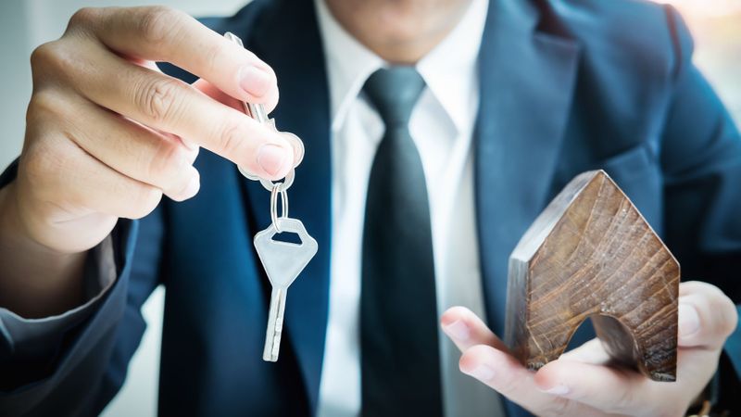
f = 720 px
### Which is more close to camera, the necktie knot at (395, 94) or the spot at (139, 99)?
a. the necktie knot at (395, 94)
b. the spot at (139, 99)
b

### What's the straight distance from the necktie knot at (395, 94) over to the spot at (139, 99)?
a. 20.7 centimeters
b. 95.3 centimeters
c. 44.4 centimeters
a

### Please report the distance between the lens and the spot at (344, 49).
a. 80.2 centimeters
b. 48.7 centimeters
b

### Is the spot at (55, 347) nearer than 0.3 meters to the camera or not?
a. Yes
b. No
b

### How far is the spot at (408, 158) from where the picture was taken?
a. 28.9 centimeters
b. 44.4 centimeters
b

